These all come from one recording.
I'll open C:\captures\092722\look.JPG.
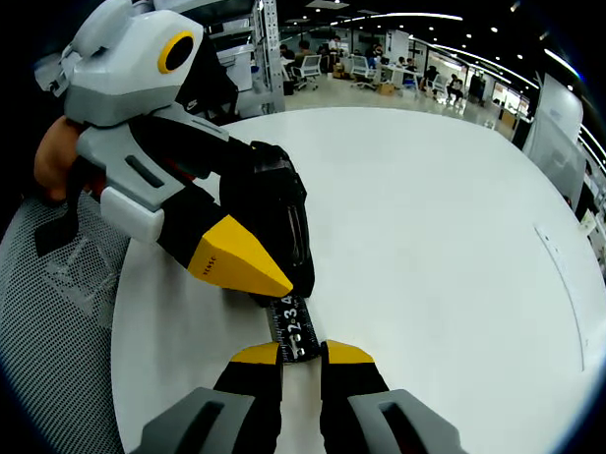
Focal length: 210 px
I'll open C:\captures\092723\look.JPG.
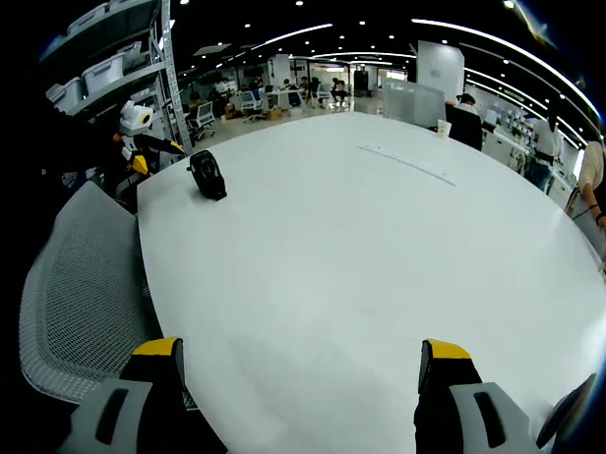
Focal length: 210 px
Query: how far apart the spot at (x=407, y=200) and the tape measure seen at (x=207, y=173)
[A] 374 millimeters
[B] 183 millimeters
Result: A
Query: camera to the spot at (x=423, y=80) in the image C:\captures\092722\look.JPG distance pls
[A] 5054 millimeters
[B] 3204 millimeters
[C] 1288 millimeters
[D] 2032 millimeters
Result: B
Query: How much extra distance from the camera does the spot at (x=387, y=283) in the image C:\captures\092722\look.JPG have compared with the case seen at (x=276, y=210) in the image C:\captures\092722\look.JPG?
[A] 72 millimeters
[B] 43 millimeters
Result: B
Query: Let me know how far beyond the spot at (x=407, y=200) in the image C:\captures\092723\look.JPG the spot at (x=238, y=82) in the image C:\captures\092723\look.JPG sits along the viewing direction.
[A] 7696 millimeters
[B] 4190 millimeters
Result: B
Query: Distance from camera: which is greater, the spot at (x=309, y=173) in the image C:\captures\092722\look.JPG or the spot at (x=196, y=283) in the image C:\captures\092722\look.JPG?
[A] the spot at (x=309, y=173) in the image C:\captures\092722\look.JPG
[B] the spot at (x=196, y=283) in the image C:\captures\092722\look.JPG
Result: A
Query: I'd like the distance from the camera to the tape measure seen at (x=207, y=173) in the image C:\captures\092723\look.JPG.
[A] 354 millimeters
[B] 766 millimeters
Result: A
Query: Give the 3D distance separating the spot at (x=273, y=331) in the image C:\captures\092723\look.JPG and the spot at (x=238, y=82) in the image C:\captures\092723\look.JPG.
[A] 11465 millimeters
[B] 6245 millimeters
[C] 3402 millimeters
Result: B
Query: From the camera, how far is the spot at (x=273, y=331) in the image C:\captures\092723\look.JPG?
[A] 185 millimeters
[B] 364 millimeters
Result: A
